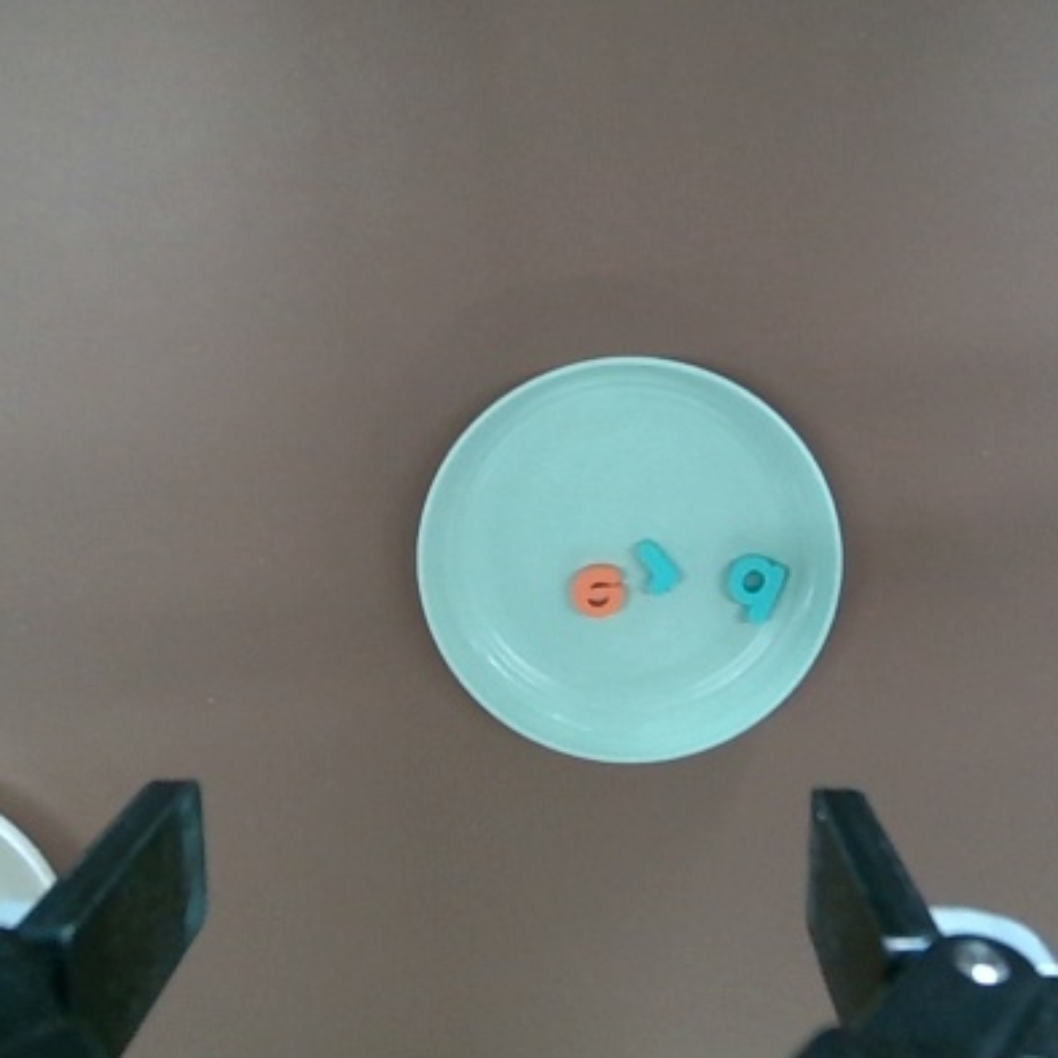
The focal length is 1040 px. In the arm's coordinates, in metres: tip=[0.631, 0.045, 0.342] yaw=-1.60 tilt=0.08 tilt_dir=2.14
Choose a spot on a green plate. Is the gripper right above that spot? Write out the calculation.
Green plate: at (610, 455)
Where the gripper would land: (601, 445)
Offset right in the picture ~ 0.004 m
Offset up in the picture ~ -0.005 m
Picture right, in the arm's axes = (cos(yaw), sin(yaw)) = (cos(-1.60), sin(-1.60)) = (-0.029, -1.000)
Picture up, in the arm's axes = (-sin(yaw), cos(yaw)) = (1.000, -0.029)
Move = offset right * picture right + offset up * picture up = 0.004 * (-0.029, -1.000) + (-0.005) * (1.000, -0.029) = (-0.005, -0.004) m
Target = tip + move = (0.631, 0.045) + (-0.005, -0.004) = (0.626, 0.041) m
Length of the move = sqrt((-0.005)**2 + (-0.004)**2) = 0.006 m
Lined up (within 0.02 m)? 0.006 < 0.02, so yes
